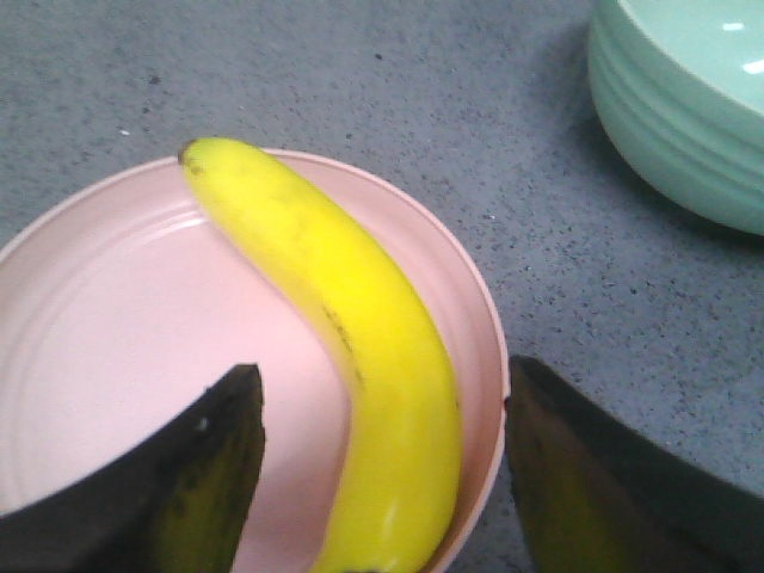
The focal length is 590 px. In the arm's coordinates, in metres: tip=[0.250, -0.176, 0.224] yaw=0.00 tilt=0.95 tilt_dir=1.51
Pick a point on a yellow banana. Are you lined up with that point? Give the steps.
Yellow banana: pixel (399, 480)
Spot straight below the gripper: (353, 500)
Error right in the picture ≈ 0.012 m
Error up in the picture ≈ 0.005 m
Picture right, in the arm's axes = (cos(yaw), sin(yaw)) = (cos(0.00), sin(0.00)) = (1.000, 0.000)
Picture up, in the arm's axes = (-sin(yaw), cos(yaw)) = (0.000, 1.000)
Move = error right × picture right + error up × picture up = 0.012 × (1.000, 0.000) + 0.005 × (0.000, 1.000) = (0.012, 0.005) m
New position = tip + move = (0.250, -0.176) + (0.012, 0.005) = (0.262, -0.171) m
Distance to move = √(0.012² + 0.005²) = 0.013 m
Lined up (within 0.02 m)? 0.013 < 0.02, so yes
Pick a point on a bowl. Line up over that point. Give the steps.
Bowl: pixel (131, 305)
Spot straight below the gripper: (353, 500)
Error right in the picture ≈ -0.088 m
Error up in the picture ≈ 0.079 m
Picture right, in the arm's axes = (cos(yaw), sin(yaw)) = (cos(0.00), sin(0.00)) = (1.000, 0.000)
Picture up, in the arm's axes = (-sin(yaw), cos(yaw)) = (0.000, 1.000)
Move = error right × picture right + error up × picture up = -0.088 × (1.000, 0.000) + 0.079 × (0.000, 1.000) = (-0.088, 0.079) m
New position = tip + move = (0.250, -0.176) + (-0.088, 0.079) = (0.162, -0.097) m
Distance to move = √((-0.088)² + 0.079²) = 0.118 m
Lined up before the move (within 0.02 m)? 0.118 ≥ 0.02, so no
